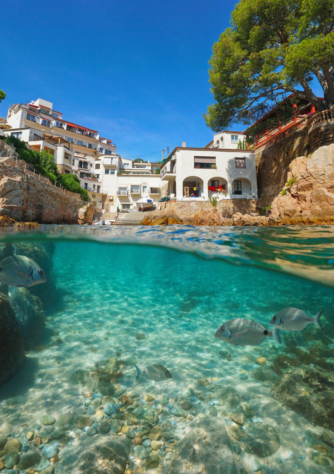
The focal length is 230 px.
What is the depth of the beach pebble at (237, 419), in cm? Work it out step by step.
Opposite edges: (229, 417), (244, 417)
True span ~ 28.5 cm
Span in the image = 244 - 229 = 15 px
Depth = focal length * true span / span in the image = 230 * 28.5 / 15 = 437.0 cm
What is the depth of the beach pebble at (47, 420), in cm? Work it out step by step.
Opposite edges: (39, 421), (55, 419)
True span ~ 28.1 cm
Span in the image = sqrt((55 - 39)**2 + (421 - 419)**2) = 16 px
Depth = focal length * true span / span in the image = 230 * 28.1 / 16 = 403.9 cm
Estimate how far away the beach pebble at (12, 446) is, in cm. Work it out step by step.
Opposite edges: (4, 446), (22, 446)
True span ~ 26.4 cm
Span in the image = 22 - 4 = 18 px
Depth = focal length * true span / span in the image = 230 * 26.4 / 18 = 337.3 cm
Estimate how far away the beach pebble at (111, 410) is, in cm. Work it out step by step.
Opposite edges: (104, 412), (117, 404)
True span ~ 28.3 cm
Span in the image = sqrt((117 - 104)**2 + (412 - 404)**2) = 15 px
Depth = focal length * true span / span in the image = 230 * 28.3 / 15 = 433.9 cm
